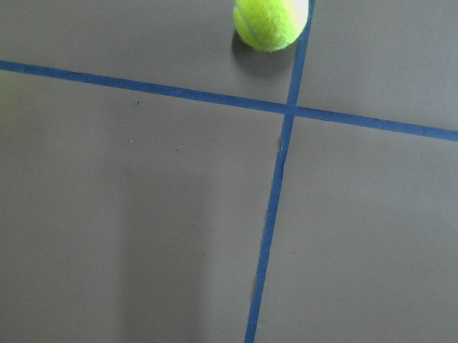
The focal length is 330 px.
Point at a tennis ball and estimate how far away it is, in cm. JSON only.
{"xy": [269, 25], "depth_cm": 28.3}
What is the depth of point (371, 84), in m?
0.337
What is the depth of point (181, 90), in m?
0.347
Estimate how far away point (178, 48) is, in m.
0.345
